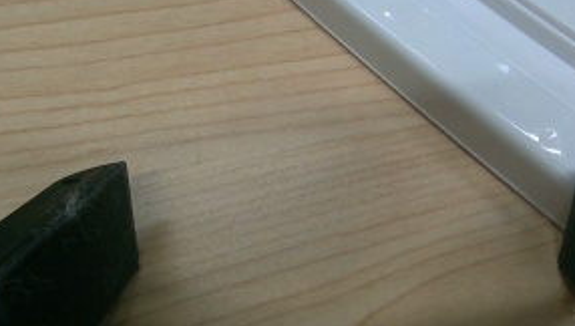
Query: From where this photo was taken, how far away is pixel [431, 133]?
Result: 11.0 cm
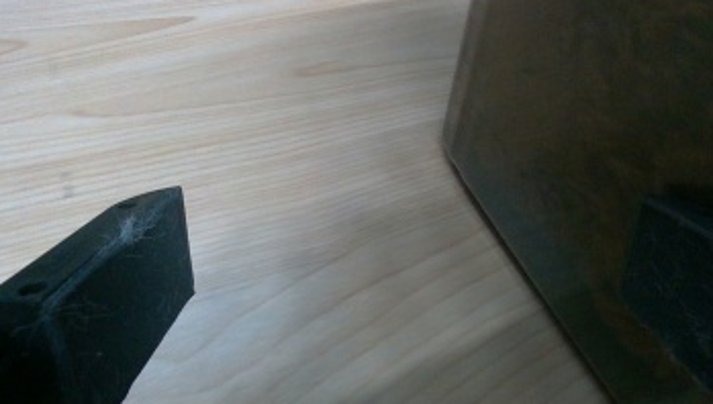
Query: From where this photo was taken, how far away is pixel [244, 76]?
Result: 19.7 cm
